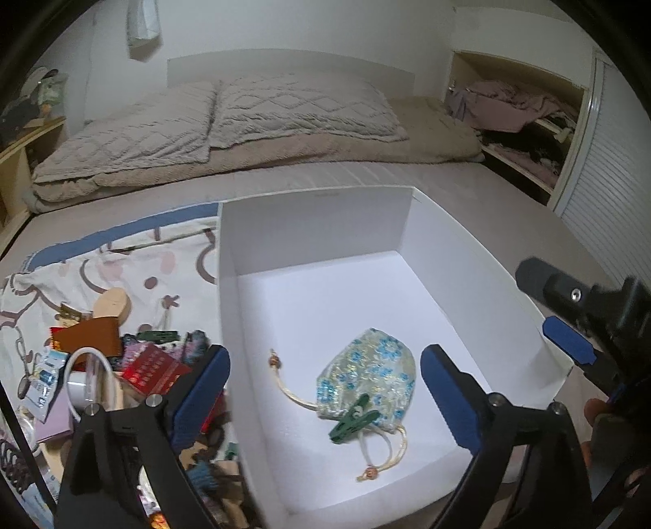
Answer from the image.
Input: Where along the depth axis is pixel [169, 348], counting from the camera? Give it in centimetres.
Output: I'd say 21.2 cm.
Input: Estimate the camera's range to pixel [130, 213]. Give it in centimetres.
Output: Somewhere near 45.4 cm.
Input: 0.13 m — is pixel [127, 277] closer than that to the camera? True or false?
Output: False
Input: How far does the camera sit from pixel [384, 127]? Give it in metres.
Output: Depth: 0.740 m.
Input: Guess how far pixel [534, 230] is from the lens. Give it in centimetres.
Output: Around 56.6 cm.
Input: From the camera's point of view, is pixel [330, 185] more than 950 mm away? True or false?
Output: False
